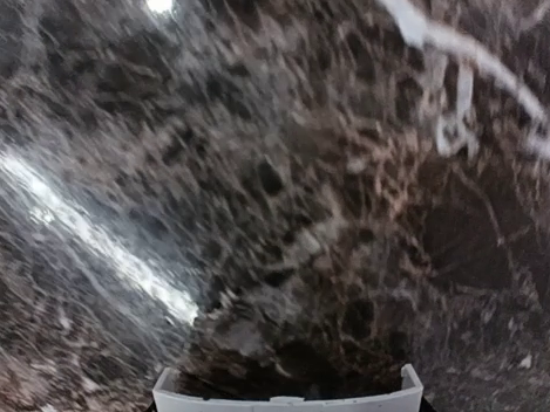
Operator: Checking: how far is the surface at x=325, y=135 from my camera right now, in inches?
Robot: around 3.3 inches
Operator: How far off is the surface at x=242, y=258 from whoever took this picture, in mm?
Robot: around 91 millimetres
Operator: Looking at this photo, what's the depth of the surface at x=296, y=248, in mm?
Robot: around 90 millimetres
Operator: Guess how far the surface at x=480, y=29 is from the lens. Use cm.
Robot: around 7.7 centimetres
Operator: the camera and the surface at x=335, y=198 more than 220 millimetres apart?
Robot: no
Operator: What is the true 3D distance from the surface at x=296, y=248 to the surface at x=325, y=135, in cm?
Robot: around 2.6 centimetres
